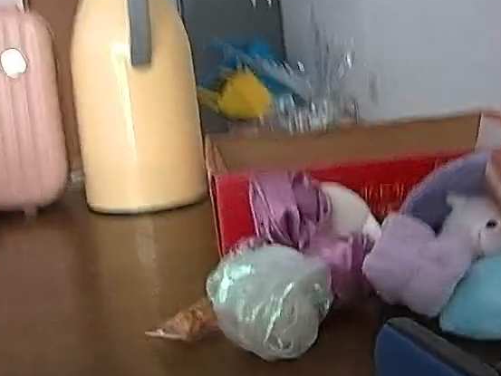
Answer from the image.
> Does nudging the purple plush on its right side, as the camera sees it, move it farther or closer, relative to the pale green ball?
closer
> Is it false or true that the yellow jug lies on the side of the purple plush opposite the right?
true
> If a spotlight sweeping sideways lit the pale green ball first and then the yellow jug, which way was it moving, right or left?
left
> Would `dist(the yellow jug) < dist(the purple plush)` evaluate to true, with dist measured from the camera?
no
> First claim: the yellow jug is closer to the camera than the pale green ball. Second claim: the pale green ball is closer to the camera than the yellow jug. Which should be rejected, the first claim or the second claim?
the first claim
